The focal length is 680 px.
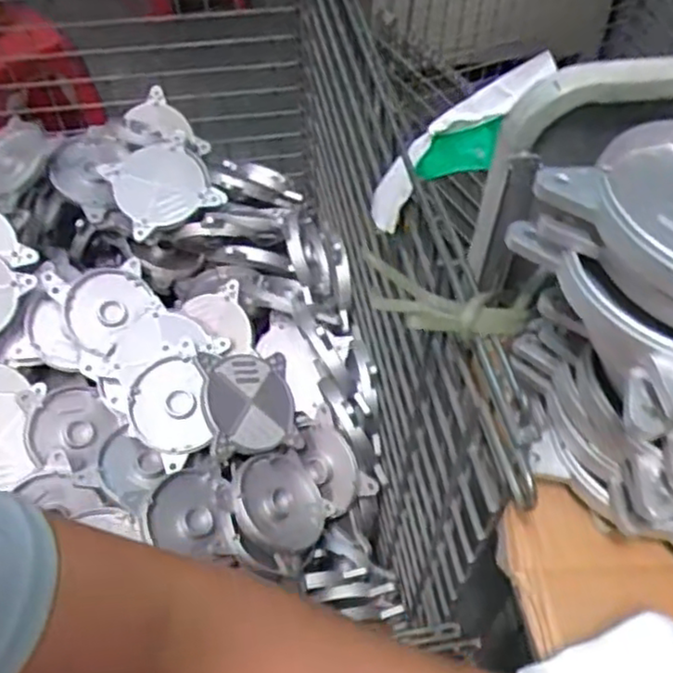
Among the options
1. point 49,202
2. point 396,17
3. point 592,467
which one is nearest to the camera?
point 592,467

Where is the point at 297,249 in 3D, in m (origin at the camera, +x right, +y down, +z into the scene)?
(-0.058, -0.128, 1.011)

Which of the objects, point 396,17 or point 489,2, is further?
point 489,2

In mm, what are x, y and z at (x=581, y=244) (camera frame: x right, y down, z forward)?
(133, -50, 370)

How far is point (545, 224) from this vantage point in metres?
0.375

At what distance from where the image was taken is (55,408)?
977 millimetres

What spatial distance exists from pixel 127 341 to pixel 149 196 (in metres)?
0.224

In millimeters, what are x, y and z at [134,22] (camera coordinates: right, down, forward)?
(-305, -474, 1032)

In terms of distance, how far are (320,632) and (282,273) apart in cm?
76.8

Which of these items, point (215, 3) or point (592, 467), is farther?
point (215, 3)

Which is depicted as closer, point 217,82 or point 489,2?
point 217,82

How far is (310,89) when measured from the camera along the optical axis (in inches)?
47.07

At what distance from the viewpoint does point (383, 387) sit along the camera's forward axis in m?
0.879

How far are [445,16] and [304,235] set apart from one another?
102.6 cm

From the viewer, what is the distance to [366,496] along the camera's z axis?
0.949 meters

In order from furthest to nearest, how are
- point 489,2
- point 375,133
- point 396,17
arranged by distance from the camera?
point 489,2 → point 396,17 → point 375,133

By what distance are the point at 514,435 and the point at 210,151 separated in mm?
973

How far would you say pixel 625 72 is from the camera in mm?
407

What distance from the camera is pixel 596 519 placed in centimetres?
46.2

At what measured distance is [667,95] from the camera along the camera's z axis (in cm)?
41.7

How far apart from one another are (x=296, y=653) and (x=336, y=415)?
1.885 ft

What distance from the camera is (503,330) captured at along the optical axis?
0.473 meters

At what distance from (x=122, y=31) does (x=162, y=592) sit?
0.944 metres
